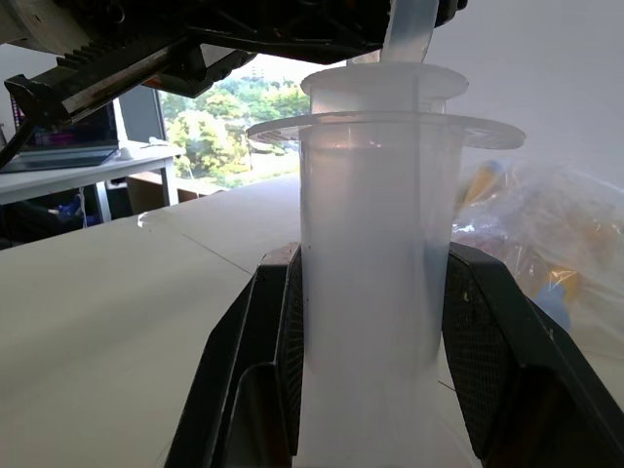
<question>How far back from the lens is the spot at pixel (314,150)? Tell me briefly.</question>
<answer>Around 3.2 inches.</answer>
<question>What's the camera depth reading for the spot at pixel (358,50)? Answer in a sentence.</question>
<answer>The depth is 3.5 inches.</answer>
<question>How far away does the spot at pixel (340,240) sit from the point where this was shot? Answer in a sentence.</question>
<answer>It's roughly 3.1 inches from the lens.</answer>
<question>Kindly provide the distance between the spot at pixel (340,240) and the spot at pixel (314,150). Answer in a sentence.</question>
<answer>I'd say 0.8 inches.</answer>
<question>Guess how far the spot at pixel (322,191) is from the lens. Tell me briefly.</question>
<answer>About 3.2 inches.</answer>
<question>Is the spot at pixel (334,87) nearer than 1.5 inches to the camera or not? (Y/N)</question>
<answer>N</answer>
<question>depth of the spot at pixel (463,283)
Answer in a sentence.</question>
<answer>That's 3.0 inches.</answer>
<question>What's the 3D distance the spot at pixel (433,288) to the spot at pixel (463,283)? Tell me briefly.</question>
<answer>roughly 0.3 inches</answer>
